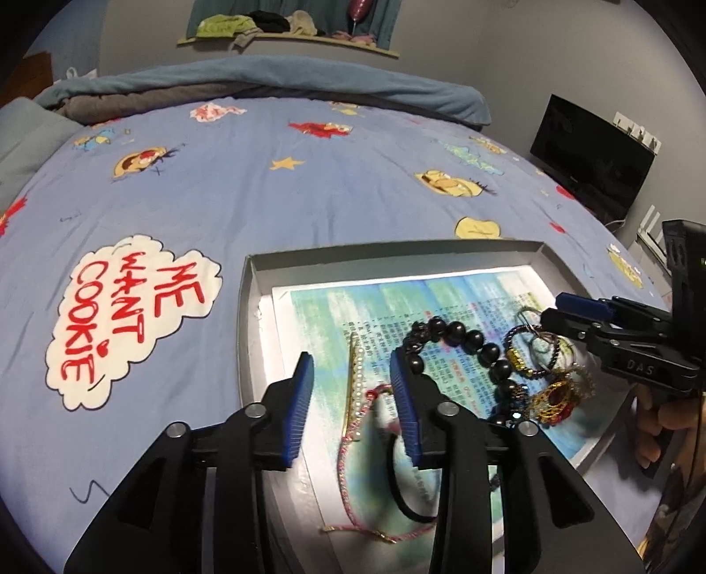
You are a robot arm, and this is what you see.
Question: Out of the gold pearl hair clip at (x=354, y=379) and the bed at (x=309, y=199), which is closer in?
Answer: The gold pearl hair clip

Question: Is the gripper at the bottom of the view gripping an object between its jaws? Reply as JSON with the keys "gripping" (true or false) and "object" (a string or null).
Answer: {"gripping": false, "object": null}

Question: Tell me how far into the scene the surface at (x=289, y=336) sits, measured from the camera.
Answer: 15.8 cm

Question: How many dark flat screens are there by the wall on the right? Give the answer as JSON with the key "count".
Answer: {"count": 1}

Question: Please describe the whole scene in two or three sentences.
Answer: A shallow grey tray lined with a printed sheet sits on a bed, holding bracelets, hair accessories and other small pieces of jewellery. The bed has a blue cartoon-print sheet, with a rolled-up blanket at its far side, and a dark screen stands by the wall on the right. A black gripper with open jaws is in the foreground, and a hand holds another similar device at the right edge.

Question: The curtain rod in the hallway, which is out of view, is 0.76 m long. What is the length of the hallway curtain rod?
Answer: 0.76 m

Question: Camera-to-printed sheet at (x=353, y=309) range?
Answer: 18.0 cm

